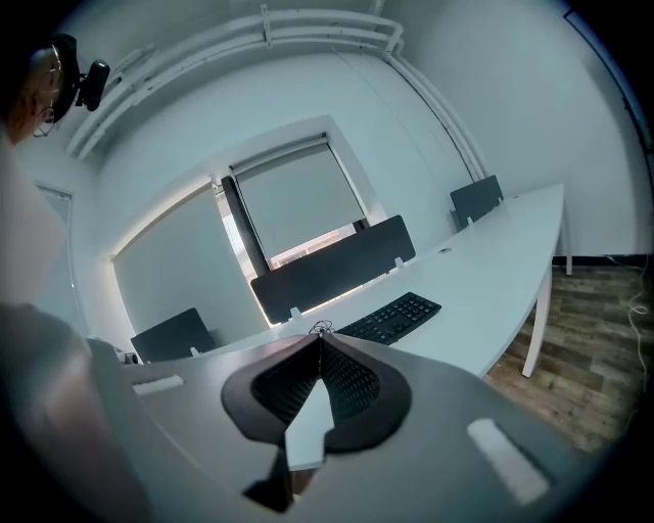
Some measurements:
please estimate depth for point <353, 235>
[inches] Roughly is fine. About 27 in.
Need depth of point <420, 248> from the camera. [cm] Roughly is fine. About 84 cm.
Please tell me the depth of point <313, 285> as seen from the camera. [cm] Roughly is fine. About 67 cm.
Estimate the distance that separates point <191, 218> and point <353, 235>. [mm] About 986 mm.
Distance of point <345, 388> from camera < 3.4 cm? Nope.
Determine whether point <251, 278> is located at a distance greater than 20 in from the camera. Yep.
